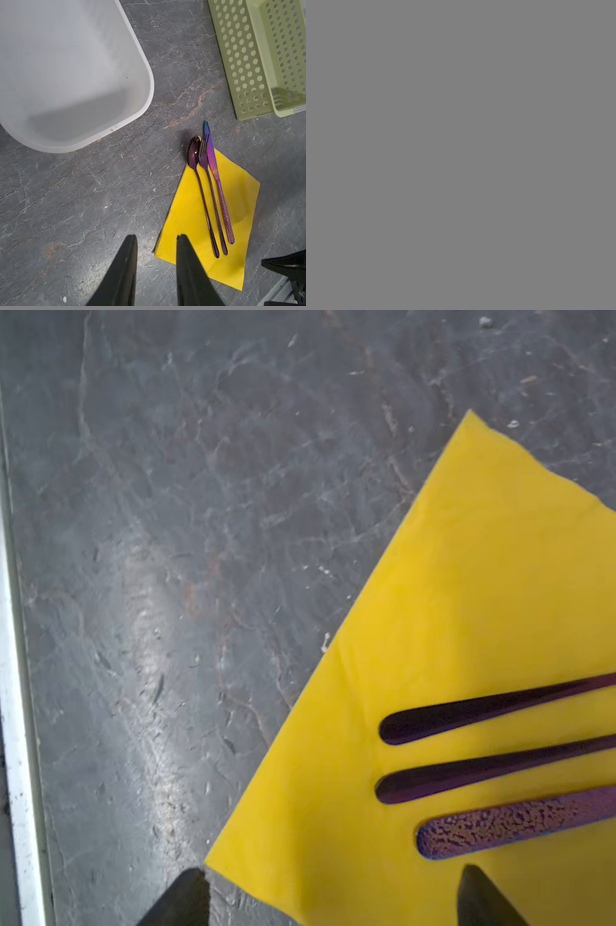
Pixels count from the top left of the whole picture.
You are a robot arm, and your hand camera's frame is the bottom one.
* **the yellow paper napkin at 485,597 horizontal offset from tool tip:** Right: 66 millimeters.
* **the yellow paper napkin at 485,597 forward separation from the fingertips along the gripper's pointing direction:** 100 millimeters.
